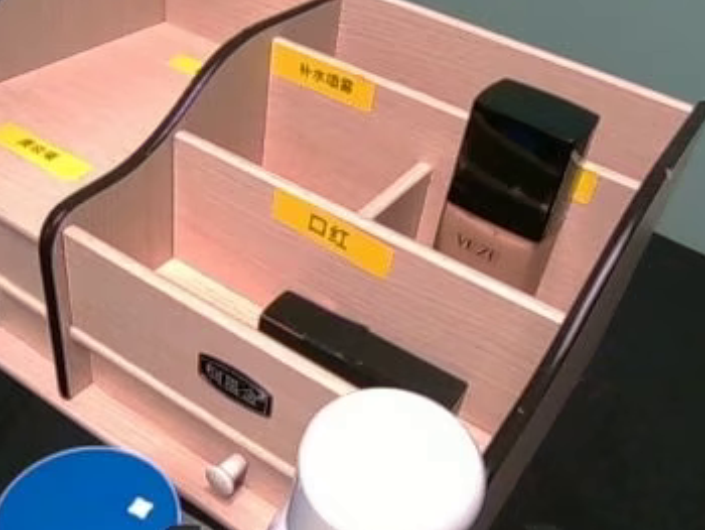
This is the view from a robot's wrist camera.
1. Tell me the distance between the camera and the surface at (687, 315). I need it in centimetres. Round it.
43
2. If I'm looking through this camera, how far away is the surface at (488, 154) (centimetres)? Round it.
27
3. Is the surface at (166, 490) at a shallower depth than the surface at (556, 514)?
yes
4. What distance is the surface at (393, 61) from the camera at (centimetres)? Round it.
37
